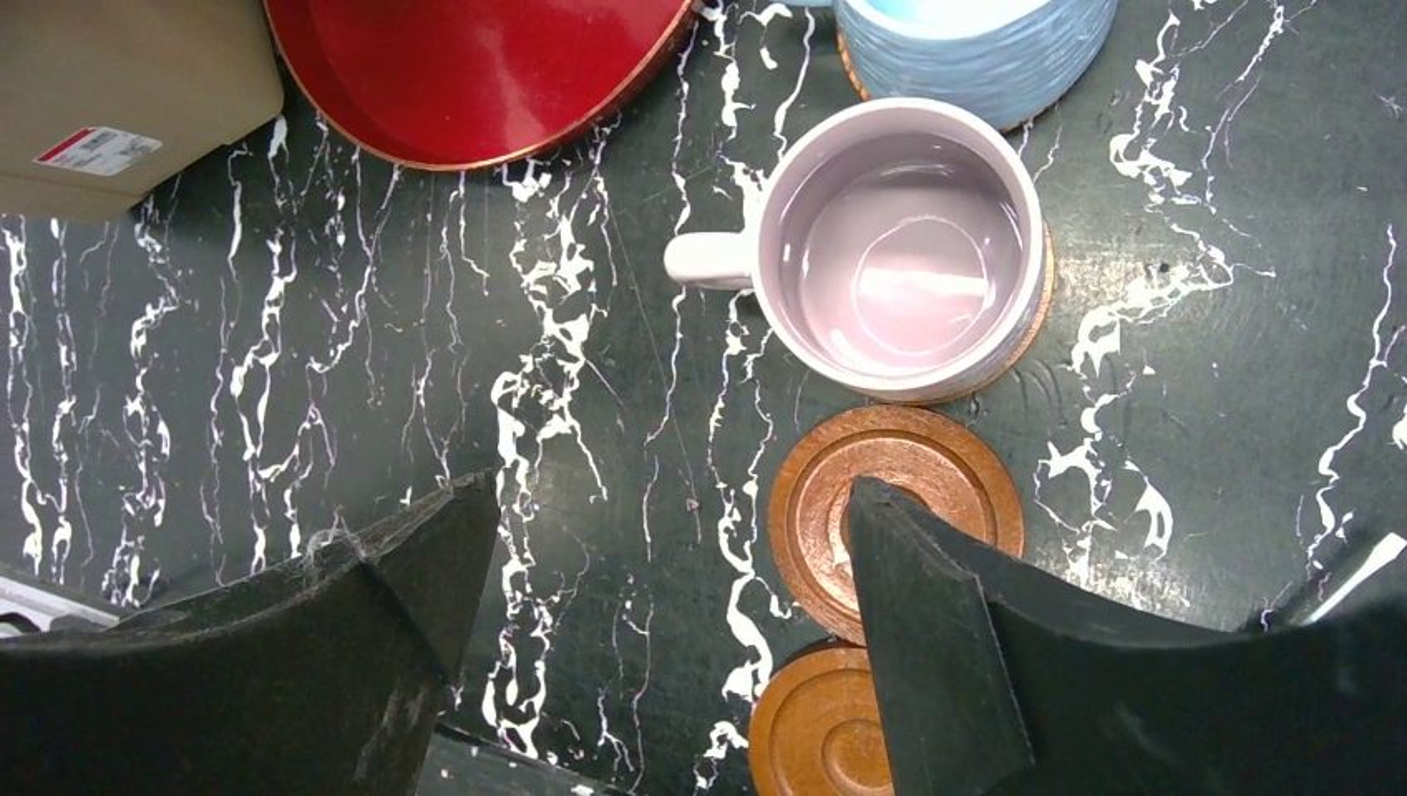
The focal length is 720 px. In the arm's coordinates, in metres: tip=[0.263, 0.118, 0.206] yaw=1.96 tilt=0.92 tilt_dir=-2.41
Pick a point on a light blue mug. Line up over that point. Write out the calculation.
Light blue mug: at (989, 57)
Spot straight below the gripper: (847, 434)
Gap right in the picture ≈ 0.060 m
Gap up in the picture ≈ 0.126 m
Picture right, in the arm's axes = (cos(yaw), sin(yaw)) = (cos(1.96), sin(1.96)) = (-0.379, 0.925)
Picture up, in the arm's axes = (-sin(yaw), cos(yaw)) = (-0.925, -0.379)
Move = gap right × picture right + gap up × picture up = 0.060 × (-0.379, 0.925) + 0.126 × (-0.925, -0.379) = (-0.139, 0.008) m
New position = tip + move = (0.263, 0.118) + (-0.139, 0.008) = (0.124, 0.126) m
Distance to move = √((-0.139)² + 0.008²) = 0.139 m
Lined up before the move (within 0.02 m)? 0.139 ≥ 0.02, so no
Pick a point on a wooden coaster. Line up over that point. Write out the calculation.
Wooden coaster: at (896, 443)
Spot straight below the gripper: (847, 434)
Gap right in the picture ≈ 0.021 m
Gap up in the picture ≈ -0.003 m
Picture right, in the arm's axes = (cos(yaw), sin(yaw)) = (cos(1.96), sin(1.96)) = (-0.379, 0.925)
Picture up, in the arm's axes = (-sin(yaw), cos(yaw)) = (-0.925, -0.379)
Move = gap right × picture right + gap up × picture up = 0.021 × (-0.379, 0.925) + (-0.003) × (-0.925, -0.379) = (-0.005, 0.021) m
New position = tip + move = (0.263, 0.118) + (-0.005, 0.021) = (0.258, 0.139) m
Distance to move = √((-0.005)² + 0.021²) = 0.022 m
Lined up before the move (within 0.02 m)? 0.022 ≥ 0.02, so no
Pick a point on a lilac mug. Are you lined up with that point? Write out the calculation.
Lilac mug: at (886, 257)
Spot straight below the gripper: (847, 434)
Gap right in the picture ≈ 0.017 m
Gap up in the picture ≈ 0.076 m
Picture right, in the arm's axes = (cos(yaw), sin(yaw)) = (cos(1.96), sin(1.96)) = (-0.379, 0.925)
Picture up, in the arm's axes = (-sin(yaw), cos(yaw)) = (-0.925, -0.379)
Move = gap right × picture right + gap up × picture up = 0.017 × (-0.379, 0.925) + 0.076 × (-0.925, -0.379) = (-0.077, -0.013) m
New position = tip + move = (0.263, 0.118) + (-0.077, -0.013) = (0.186, 0.105) m
Distance to move = √((-0.077)² + (-0.013)²) = 0.078 m
Lined up (within 0.02 m)? 0.078 ≥ 0.02, so no
